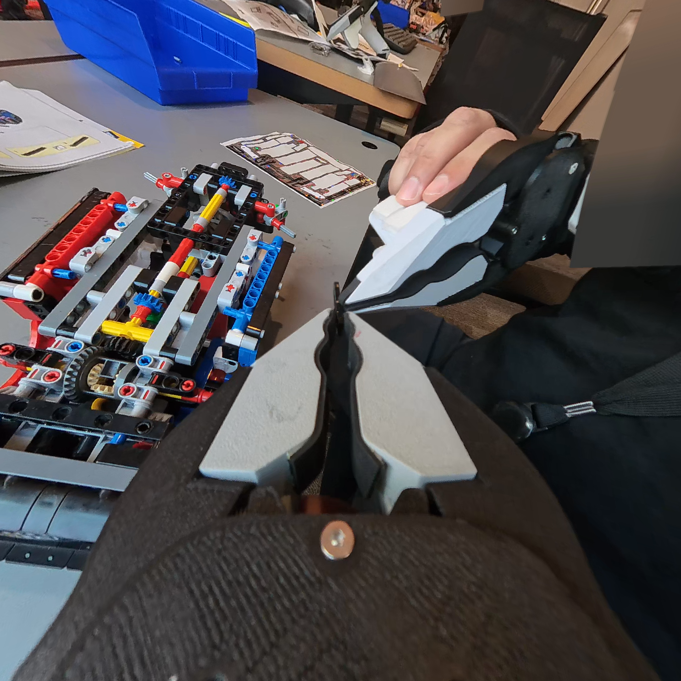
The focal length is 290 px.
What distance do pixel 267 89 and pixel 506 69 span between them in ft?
3.258

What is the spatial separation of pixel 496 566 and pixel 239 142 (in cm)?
57.6

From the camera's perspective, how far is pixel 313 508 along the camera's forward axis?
0.175 metres

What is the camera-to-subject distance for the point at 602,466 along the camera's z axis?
0.167 metres

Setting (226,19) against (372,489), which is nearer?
(372,489)

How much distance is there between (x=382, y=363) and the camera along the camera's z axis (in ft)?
0.318

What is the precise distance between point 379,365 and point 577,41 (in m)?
1.561

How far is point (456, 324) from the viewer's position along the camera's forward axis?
4.544 ft

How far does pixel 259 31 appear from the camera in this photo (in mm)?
618

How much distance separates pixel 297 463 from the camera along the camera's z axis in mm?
68

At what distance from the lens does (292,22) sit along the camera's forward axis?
0.659 metres

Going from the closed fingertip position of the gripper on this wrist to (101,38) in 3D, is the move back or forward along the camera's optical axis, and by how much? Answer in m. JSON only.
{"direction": "forward", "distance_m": 0.298}

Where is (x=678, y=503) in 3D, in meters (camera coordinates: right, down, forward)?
(0.166, 0.080, 0.140)

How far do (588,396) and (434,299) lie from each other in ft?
0.413

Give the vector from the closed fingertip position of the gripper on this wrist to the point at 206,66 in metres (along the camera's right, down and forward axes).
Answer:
(-0.276, -0.550, 0.438)

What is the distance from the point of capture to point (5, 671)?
0.116 meters

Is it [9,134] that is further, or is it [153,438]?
[9,134]

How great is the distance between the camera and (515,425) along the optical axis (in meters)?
0.203

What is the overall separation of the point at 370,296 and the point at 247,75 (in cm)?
63.3

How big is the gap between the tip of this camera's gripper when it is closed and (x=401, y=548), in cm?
11.6

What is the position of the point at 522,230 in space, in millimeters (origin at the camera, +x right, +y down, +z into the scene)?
(110, -66, 172)

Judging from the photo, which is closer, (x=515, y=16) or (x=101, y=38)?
(x=101, y=38)

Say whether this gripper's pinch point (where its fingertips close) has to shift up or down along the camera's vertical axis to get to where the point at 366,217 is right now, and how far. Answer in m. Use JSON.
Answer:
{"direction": "up", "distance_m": 0.162}

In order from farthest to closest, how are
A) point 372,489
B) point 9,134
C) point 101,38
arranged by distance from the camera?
point 101,38
point 9,134
point 372,489

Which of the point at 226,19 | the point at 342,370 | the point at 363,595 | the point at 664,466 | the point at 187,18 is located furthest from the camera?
the point at 187,18

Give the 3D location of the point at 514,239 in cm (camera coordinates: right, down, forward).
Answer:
(10.5, -6.1, 17.3)

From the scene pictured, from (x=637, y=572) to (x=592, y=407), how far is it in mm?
84
